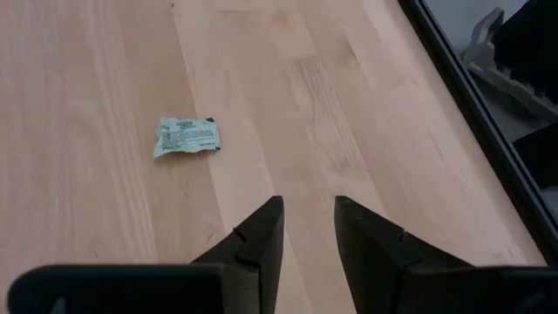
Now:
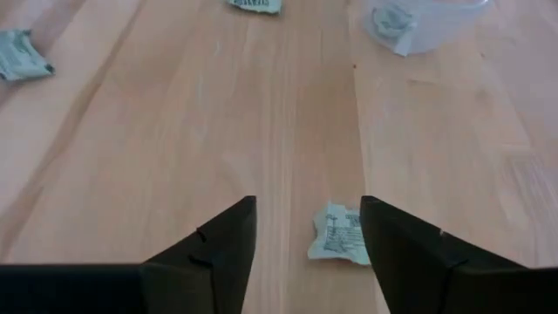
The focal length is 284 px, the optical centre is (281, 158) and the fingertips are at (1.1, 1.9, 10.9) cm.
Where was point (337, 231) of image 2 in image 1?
[171, 135]
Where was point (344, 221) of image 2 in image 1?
[176, 127]
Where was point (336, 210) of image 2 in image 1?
[169, 122]
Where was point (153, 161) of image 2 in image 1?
out of view
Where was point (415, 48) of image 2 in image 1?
out of view
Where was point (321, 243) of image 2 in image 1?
[160, 145]
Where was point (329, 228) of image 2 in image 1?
[163, 134]
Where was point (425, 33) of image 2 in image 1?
out of view
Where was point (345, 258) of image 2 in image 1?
[180, 150]
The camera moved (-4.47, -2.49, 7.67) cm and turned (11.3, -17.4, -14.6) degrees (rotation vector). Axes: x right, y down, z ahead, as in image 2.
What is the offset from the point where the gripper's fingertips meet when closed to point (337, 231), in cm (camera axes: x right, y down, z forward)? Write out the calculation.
In image 1: (171, 135)
Lens distortion: small
Corrected for the turn = (171, 135) rotated by (-11.3, 17.4, 14.6) degrees = (264, 176)
Shift in x = 264 − 337 = -73 px
Pixels from centre = 264 − 281 = -17 px
Depth = (focal length × move right − pixels from centre × move ahead) / shift = (284 × (-4.47) − (-17) × 7.67) / (-73) = (-1269.48 − (-130.39)) / (-73) = -1139.09 / (-73) = 15.6 cm
Right of the camera = (x − centre x) × depth / focal length = (337 − 281) × 15.6 / 284 = 3.1 cm
Down from the camera = (y − centre y) × depth / focal length = (231 − 158) × 15.6 / 284 = 4.0 cm
From the fingertips = (right, down, depth) − fingertips = (3.1, 4.0, 15.6) − (1.1, 1.9, 10.9) = (2.0, 2.1, 4.7) cm
Between the fingers? no
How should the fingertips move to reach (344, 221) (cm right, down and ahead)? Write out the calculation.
In image 1: (176, 127)
Lens distortion: small
Corrected for the turn = (176, 127) rotated by (-11.3, 17.4, 14.6) degrees = (270, 170)
Shift in x = 270 − 344 = -74 px
Pixels from centre = 270 − 281 = -11 px
Depth = (focal length × move right − pixels from centre × move ahead) / shift = (284 × (-4.47) − (-11) × 7.67) / (-74) = (-1269.48 − (-84.37)) / (-74) = -1185.11 / (-74) = 16.0 cm
Right of the camera = (x − centre x) × depth / focal length = (344 − 281) × 16.0 / 284 = 3.5 cm
Down from the camera = (y − centre y) × depth / focal length = (221 − 158) × 16.0 / 284 = 3.5 cm
From the fingertips = (right, down, depth) − fingertips = (3.5, 3.5, 16.0) − (1.1, 1.9, 10.9) = (2.4, 1.6, 5.1) cm
Between the fingers? no
